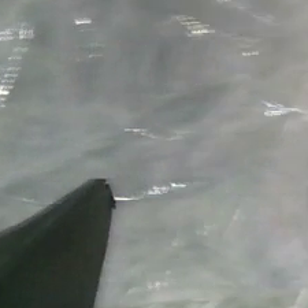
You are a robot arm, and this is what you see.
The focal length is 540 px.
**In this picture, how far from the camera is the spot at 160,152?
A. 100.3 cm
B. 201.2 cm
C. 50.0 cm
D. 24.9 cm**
D.

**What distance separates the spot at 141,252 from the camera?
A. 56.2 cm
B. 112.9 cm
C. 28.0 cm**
C.

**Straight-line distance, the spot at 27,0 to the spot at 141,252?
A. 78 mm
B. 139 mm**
B.

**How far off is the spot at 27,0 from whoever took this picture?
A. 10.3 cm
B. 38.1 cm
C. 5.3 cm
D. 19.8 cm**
D.

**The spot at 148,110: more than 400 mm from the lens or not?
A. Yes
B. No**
B.

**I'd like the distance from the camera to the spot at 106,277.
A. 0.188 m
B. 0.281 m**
B.

